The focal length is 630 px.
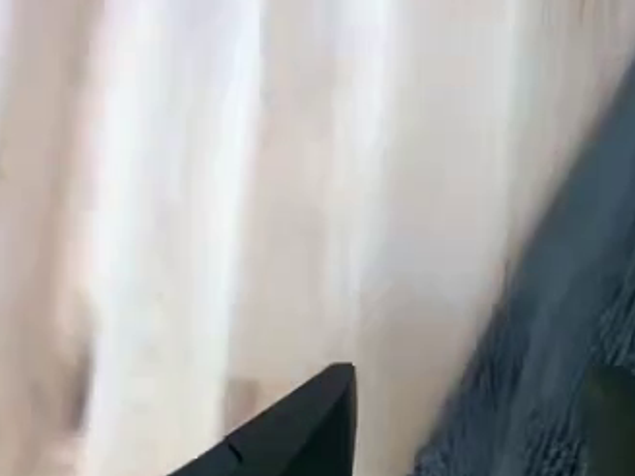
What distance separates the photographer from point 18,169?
239mm

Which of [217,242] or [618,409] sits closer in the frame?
[618,409]

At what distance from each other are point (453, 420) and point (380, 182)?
89 millimetres

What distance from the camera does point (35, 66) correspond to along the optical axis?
24.6cm

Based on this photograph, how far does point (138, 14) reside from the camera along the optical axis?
0.810 feet

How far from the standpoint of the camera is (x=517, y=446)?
0.677ft

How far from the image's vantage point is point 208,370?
221 millimetres

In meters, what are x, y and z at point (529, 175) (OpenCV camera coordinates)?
(0.078, -0.023, 0.225)

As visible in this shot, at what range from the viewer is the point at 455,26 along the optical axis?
23.7 cm

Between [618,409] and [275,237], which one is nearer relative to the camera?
[618,409]

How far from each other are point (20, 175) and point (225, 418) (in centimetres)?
11.1

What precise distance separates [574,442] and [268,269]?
0.123 m

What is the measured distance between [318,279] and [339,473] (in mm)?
138

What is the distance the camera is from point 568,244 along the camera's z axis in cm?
21.8

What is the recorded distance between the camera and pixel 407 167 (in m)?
0.229

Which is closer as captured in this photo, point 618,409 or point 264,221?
point 618,409

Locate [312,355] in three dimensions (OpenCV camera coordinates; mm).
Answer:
(-1, 41, 219)

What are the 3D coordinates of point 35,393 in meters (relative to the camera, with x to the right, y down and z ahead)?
(-0.094, 0.053, 0.225)

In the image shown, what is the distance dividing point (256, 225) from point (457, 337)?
82mm

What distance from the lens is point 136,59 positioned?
24.4 cm

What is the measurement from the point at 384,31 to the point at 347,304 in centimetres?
10.3
